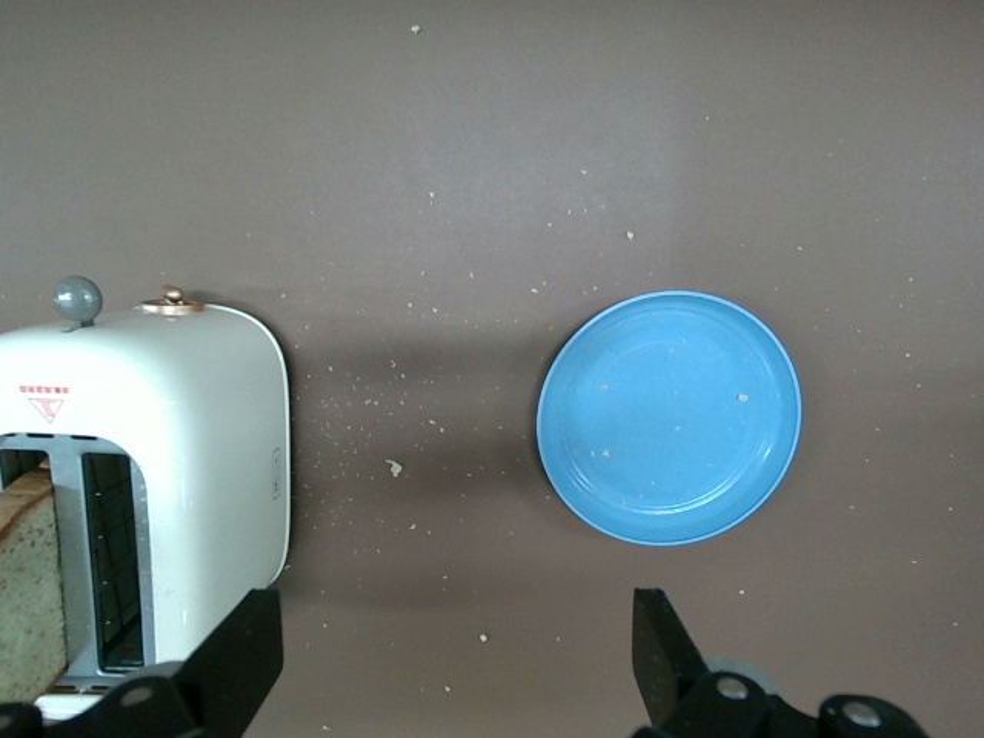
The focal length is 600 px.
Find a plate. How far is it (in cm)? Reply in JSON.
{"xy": [671, 411], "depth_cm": 46.3}
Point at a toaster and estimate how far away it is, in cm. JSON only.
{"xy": [151, 408], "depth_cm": 29.8}
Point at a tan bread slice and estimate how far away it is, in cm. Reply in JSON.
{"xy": [33, 611], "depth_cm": 29.9}
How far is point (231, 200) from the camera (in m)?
0.43
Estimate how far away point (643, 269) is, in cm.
44.7
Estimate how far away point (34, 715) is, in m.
0.10
